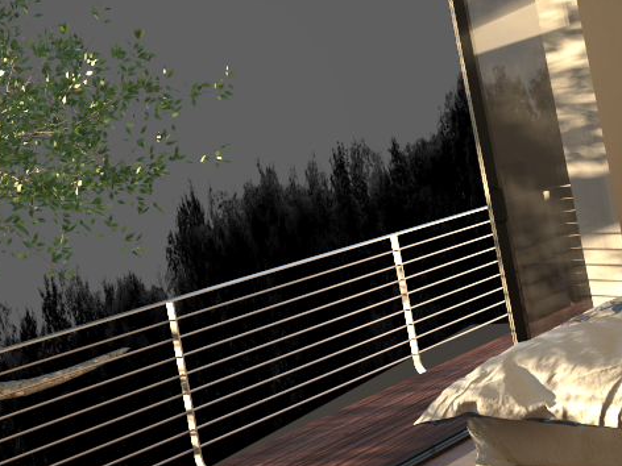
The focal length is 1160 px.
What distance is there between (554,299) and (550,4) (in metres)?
1.50

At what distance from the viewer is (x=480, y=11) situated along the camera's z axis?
541cm

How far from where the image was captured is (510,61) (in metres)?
5.56

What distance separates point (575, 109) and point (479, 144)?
36.1 inches

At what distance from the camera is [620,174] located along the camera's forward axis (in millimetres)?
6170

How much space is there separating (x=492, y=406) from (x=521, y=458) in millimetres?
197

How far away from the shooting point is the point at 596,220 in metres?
6.00

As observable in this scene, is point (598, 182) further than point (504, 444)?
Yes

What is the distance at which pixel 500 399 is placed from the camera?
11.6 ft

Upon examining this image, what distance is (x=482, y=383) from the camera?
142 inches

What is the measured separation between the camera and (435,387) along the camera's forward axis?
6.03 meters

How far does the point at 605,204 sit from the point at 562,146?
47 centimetres

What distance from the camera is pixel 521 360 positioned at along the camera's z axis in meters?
3.61

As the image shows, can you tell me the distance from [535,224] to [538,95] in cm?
65

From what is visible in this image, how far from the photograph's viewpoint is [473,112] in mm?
5283

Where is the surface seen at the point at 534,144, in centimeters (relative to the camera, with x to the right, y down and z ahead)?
(108, -43, 564)

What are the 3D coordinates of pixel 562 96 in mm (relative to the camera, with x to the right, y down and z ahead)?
(1274, -693, 5879)

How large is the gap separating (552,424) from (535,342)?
29cm

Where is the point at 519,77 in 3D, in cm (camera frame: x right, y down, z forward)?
(101, -76, 561)
